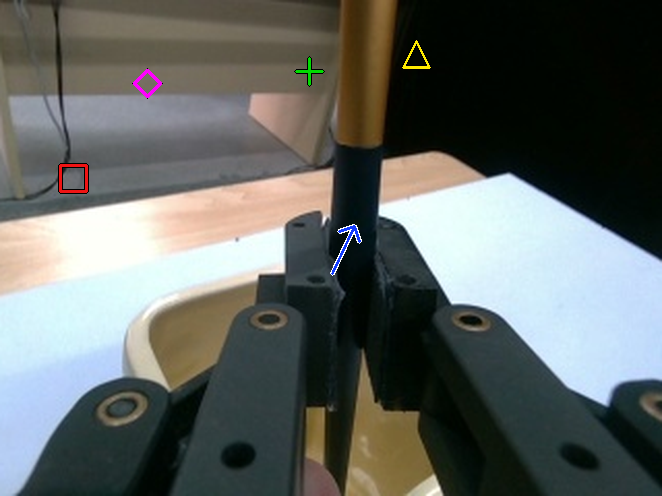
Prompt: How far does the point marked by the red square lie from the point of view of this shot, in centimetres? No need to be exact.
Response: 155cm

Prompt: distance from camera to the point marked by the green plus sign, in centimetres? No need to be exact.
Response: 176cm

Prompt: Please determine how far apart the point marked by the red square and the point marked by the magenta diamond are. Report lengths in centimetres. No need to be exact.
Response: 46cm

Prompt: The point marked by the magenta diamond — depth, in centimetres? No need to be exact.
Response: 141cm

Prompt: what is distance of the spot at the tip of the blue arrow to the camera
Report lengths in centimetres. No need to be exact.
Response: 9cm

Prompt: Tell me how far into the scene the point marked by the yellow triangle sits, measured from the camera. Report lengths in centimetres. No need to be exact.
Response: 132cm

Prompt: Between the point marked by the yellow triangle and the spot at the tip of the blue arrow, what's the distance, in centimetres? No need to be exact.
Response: 137cm

